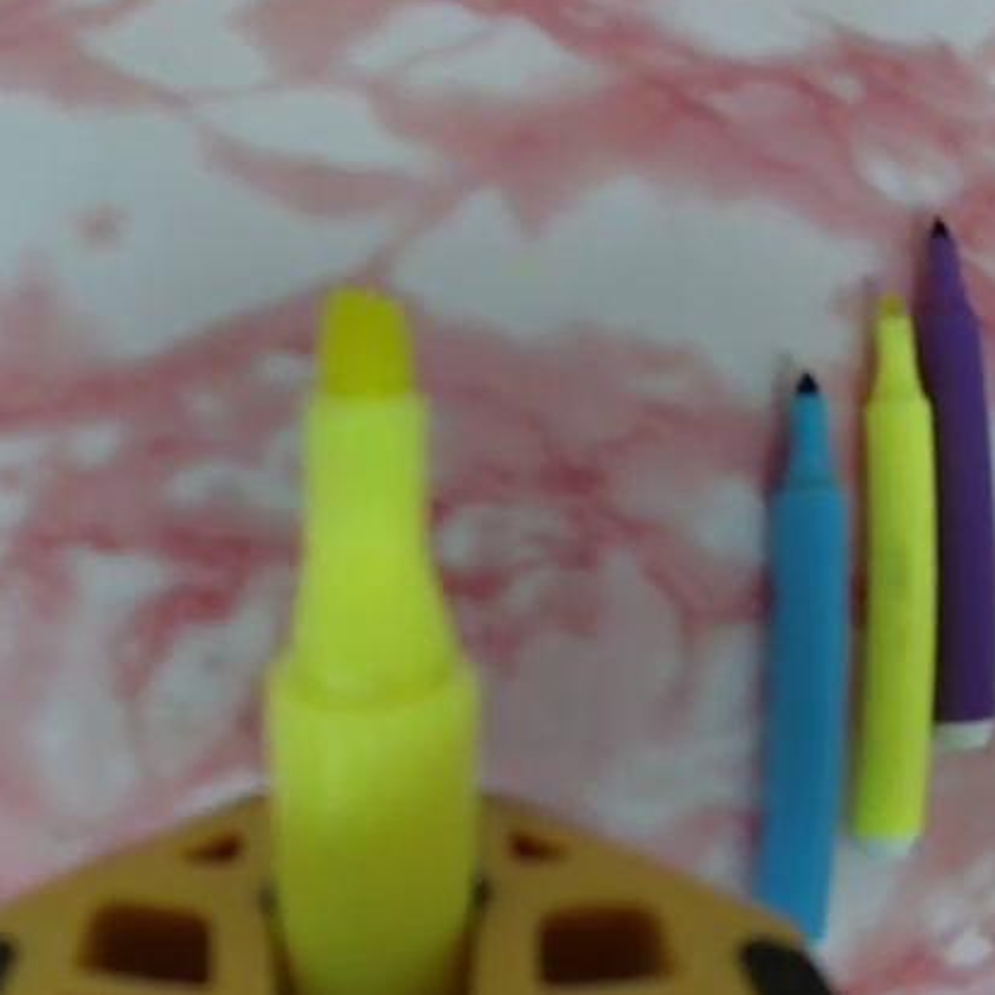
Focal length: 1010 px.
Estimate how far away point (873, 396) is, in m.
0.200
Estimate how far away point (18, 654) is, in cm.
16.5
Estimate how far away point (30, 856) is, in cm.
15.5
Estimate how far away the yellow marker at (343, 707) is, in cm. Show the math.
True size ≈ 1.3 cm
Endpoints: (268, 707), (475, 707)
Size in pixels = 475 - 268 = 207 px
Depth = focal length × true size / size in pixels = 1010 × 1.3 / 207 = 6.3 cm
